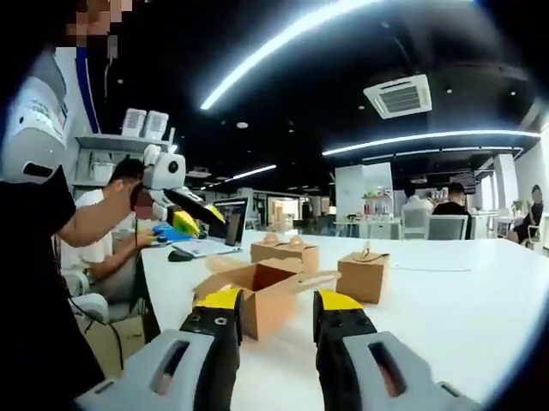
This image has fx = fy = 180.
Input: In terms of distance from the camera, by what margin does pixel column 387, row 171 exceed pixel column 131, row 195? Report lengths in meters. Format: JSON
Output: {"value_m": 3.32}
Input: How far is pixel column 152, row 303 from me, looking through this camera? Report lengths in meters. Format: JSON
Output: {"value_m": 0.25}
Input: Camera distance of pixel column 251, row 54? Report lengths in meters. Format: JSON
Output: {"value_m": 1.49}
Input: Depth estimate for pixel column 338, row 207, please. Report lengths in meters. Format: JSON
Output: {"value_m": 5.33}
Input: Give me the difference in range between pixel column 268, row 201 and pixel column 270, row 93, the first being farther. Report lengths in meters. Format: JSON
Output: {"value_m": 3.30}
